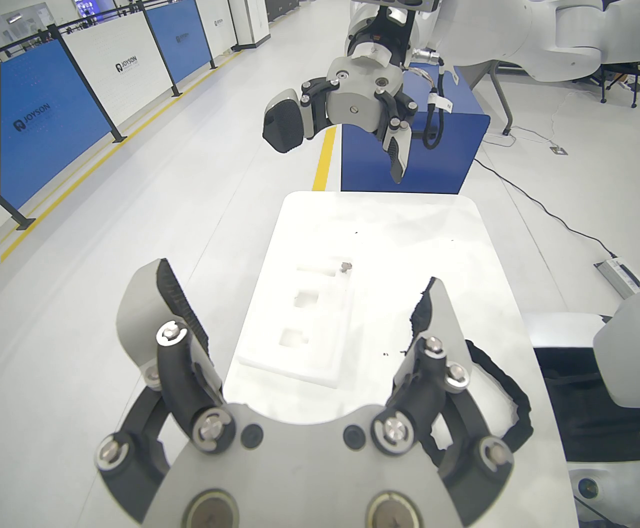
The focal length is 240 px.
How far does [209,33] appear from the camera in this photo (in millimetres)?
4069

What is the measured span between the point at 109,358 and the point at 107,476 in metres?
1.473

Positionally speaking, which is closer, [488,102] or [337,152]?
[337,152]

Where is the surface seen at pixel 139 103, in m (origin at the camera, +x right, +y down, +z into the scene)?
(-2.211, -2.184, 2.996)

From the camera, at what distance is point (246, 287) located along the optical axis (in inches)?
52.23

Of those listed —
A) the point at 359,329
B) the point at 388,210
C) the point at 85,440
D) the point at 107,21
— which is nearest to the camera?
the point at 359,329

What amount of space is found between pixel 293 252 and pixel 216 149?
218.8cm

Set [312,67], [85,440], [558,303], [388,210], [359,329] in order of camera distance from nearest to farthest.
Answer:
[359,329] → [388,210] → [85,440] → [558,303] → [312,67]

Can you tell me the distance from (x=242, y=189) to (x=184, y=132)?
1.525 m

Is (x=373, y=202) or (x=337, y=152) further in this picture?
(x=337, y=152)

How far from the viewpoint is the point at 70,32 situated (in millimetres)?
2005

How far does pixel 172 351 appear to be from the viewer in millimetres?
69

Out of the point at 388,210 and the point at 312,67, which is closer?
the point at 388,210

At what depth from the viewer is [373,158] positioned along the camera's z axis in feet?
2.522

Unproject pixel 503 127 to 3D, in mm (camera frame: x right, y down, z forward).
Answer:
(1887, -1341, 2149)

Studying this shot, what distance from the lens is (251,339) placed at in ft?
1.604

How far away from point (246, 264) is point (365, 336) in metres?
1.058

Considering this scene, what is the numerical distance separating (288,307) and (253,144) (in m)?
2.242

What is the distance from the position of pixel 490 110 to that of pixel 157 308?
347.2cm

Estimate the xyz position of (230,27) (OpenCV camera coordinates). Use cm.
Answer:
(-155.1, -491.9, 455.7)

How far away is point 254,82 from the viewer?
348.1 centimetres

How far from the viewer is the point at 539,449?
0.344 m

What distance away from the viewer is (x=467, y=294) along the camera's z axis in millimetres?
533
